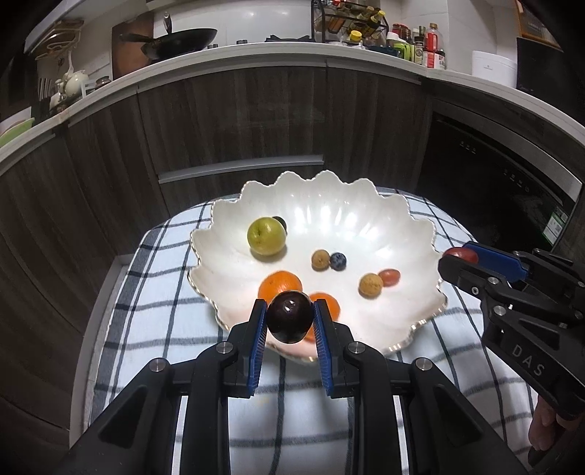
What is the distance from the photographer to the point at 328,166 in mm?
742

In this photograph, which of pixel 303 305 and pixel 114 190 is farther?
pixel 114 190

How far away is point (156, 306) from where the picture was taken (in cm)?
23.1

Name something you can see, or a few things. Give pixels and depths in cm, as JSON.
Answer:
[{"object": "small red fruit", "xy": [388, 277], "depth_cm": 24.2}, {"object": "blueberry", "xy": [338, 261], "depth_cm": 26.4}, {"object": "dark purple grape", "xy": [290, 317], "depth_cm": 10.6}, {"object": "white scalloped bowl", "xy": [366, 216], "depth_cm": 31.5}, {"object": "red oblong fruit", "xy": [461, 255], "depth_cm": 12.2}, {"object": "blue-and-white checked cloth", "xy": [154, 322], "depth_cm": 21.6}]

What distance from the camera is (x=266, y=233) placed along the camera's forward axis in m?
0.261

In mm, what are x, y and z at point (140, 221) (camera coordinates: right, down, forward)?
(-604, -110, 760)

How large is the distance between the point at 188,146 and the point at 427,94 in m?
0.853

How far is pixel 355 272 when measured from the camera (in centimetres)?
26.8

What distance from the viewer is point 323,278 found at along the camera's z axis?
0.860 ft

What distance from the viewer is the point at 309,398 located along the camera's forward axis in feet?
0.552

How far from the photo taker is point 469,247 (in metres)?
0.128

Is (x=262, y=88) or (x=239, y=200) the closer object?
(x=239, y=200)

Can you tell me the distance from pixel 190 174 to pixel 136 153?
0.713ft

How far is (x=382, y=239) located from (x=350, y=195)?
3.32 inches

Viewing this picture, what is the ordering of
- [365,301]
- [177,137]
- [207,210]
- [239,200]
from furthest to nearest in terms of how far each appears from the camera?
[177,137] > [207,210] > [239,200] > [365,301]

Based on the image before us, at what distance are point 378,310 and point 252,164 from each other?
62.4 cm

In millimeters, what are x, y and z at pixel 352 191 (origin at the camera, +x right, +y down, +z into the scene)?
(95, -87, 325)

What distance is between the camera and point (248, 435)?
0.458 ft
